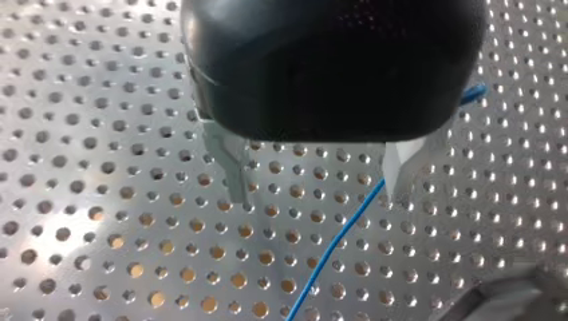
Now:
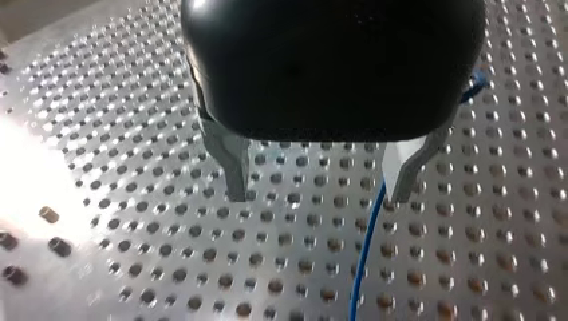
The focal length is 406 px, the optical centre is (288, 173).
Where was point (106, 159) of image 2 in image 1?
out of view
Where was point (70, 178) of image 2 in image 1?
out of view
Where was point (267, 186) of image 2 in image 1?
[57, 15]
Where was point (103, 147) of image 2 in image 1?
out of view
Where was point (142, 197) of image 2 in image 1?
out of view
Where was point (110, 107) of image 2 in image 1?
out of view
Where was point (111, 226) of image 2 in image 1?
out of view
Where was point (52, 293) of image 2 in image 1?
out of view
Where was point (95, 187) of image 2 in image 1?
out of view
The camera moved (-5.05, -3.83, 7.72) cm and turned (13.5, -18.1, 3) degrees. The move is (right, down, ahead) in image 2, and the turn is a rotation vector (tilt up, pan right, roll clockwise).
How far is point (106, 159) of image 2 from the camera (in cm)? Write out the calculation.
Same point in image 1: out of view, so can't triangulate
Depth ≈ 29.4 cm
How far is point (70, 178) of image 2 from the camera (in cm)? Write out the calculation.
Same point in image 1: out of view, so can't triangulate
Depth ≈ 29.0 cm
